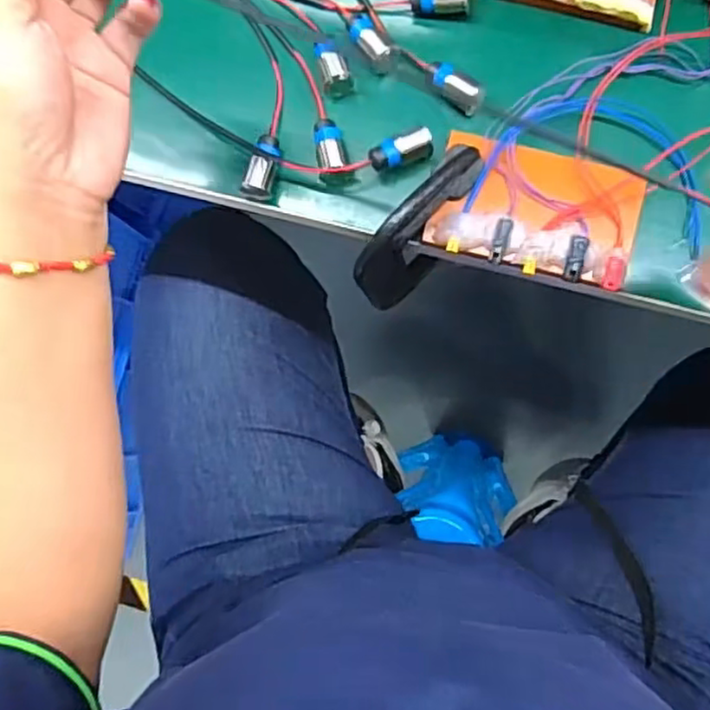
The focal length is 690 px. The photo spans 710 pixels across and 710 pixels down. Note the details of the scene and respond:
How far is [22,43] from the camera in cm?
27.1

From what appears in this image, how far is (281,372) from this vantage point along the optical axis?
0.593 metres

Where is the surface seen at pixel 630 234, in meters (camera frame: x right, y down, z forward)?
(0.157, -0.069, 0.377)

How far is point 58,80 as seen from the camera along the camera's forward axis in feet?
0.935

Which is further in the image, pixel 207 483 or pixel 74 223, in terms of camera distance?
pixel 207 483

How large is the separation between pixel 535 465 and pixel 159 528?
0.693 meters

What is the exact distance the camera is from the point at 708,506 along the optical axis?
52.2 cm

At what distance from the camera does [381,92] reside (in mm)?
432

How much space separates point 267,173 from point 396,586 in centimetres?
24.1

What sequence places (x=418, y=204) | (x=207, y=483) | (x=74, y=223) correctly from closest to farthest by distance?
1. (x=74, y=223)
2. (x=418, y=204)
3. (x=207, y=483)

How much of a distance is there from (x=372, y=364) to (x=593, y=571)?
592 millimetres

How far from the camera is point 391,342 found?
1088 millimetres

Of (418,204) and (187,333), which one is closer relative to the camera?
(418,204)

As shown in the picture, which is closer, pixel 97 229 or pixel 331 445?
pixel 97 229

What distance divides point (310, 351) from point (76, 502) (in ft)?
1.001

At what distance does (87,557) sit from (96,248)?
0.486 ft

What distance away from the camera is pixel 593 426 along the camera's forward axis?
1.050 meters

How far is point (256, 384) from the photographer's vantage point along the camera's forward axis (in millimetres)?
578

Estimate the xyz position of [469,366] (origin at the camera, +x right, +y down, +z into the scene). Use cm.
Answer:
(18.7, 1.6, 110.4)

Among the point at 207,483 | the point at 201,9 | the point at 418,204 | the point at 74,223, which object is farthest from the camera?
the point at 207,483

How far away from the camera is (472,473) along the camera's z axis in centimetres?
95.0

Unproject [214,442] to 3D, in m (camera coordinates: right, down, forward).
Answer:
(-0.108, 0.066, 0.562)

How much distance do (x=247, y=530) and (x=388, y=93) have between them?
0.341 metres
